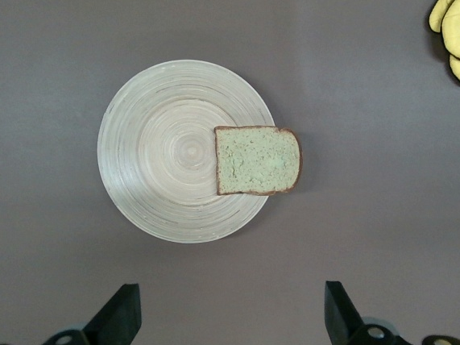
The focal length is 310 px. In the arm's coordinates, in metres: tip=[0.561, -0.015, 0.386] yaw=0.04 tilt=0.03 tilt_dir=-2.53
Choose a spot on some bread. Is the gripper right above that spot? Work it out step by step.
Bread: pixel (259, 158)
Spot straight below the gripper: (252, 187)
Offset right in the image ≈ 0.012 m
Offset up in the image ≈ 0.047 m
Image right, in the arm's axes = (cos(yaw), sin(yaw)) = (cos(0.04), sin(0.04)) = (0.999, 0.040)
Image up, in the arm's axes = (-sin(yaw), cos(yaw)) = (-0.040, 0.999)
Move = offset right × image right + offset up × image up = 0.012 × (0.999, 0.040) + 0.047 × (-0.040, 0.999) = (0.010, 0.047) m
Target = tip + move = (0.561, -0.015) + (0.010, 0.047) = (0.571, 0.032) m
Distance to move = √(0.010² + 0.047²) = 0.048 m
Lined up (within 0.02 m)? 0.048 ≥ 0.02, so no
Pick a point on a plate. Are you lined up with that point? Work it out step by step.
Plate: pixel (155, 140)
Spot straight below the gripper: (252, 187)
Offset right in the image ≈ -0.168 m
Offset up in the image ≈ 0.078 m
Image right, in the arm's axes = (cos(yaw), sin(yaw)) = (cos(0.04), sin(0.04)) = (0.999, 0.040)
Image up, in the arm's axes = (-sin(yaw), cos(yaw)) = (-0.040, 0.999)
Move = offset right × image right + offset up × image up = -0.168 × (0.999, 0.040) + 0.078 × (-0.040, 0.999) = (-0.171, 0.071) m
Target = tip + move = (0.561, -0.015) + (-0.171, 0.071) = (0.390, 0.056) m
Distance to move = √((-0.171)² + 0.071²) = 0.185 m
Lined up (within 0.02 m)? 0.185 ≥ 0.02, so no
